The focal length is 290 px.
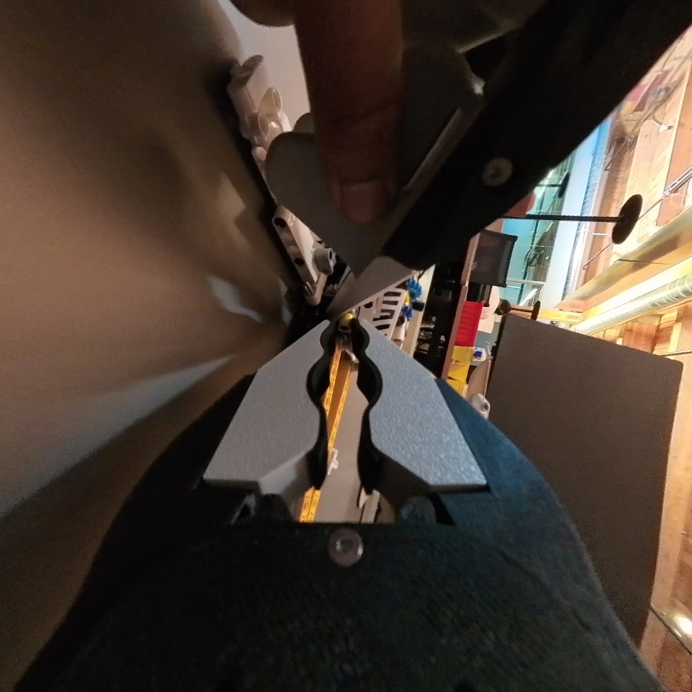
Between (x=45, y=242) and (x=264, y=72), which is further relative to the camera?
(x=264, y=72)

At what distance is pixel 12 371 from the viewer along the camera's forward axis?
6.6cm

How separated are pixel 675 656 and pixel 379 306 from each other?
16.465 feet

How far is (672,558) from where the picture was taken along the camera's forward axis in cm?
312.9

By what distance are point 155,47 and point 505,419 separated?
1.512 ft

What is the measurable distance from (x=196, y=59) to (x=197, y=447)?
0.114m

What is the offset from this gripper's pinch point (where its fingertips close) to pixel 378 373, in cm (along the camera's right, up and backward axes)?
(1.1, -2.3, 5.7)

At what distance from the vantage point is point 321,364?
0.102 metres

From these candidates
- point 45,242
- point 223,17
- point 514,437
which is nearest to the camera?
point 45,242

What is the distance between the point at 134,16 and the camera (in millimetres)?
72

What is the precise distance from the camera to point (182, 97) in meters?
0.087

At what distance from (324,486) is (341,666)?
267mm

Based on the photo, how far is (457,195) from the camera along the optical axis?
6.9 centimetres

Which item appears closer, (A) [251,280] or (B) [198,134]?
(B) [198,134]

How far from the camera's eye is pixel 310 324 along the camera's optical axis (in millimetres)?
173

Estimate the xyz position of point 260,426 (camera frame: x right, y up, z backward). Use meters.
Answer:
(-0.023, -0.021, -0.077)

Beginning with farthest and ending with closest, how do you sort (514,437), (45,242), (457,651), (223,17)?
(514,437)
(223,17)
(45,242)
(457,651)

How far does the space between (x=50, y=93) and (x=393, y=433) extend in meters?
0.108

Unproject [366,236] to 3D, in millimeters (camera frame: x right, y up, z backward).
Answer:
(7, 37, -98)

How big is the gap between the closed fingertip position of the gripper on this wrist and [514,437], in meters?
0.370

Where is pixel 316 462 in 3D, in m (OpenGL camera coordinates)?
(-0.007, -0.029, -0.071)

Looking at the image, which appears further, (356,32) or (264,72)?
(264,72)

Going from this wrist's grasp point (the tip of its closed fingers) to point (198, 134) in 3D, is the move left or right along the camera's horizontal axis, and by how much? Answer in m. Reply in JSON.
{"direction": "left", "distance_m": 0.048}

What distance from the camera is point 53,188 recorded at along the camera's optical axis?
0.216ft

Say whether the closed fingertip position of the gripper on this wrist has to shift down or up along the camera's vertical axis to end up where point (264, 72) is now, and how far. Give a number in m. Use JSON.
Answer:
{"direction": "up", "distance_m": 0.081}

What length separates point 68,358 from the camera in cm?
7.5

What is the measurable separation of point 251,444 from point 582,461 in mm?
511
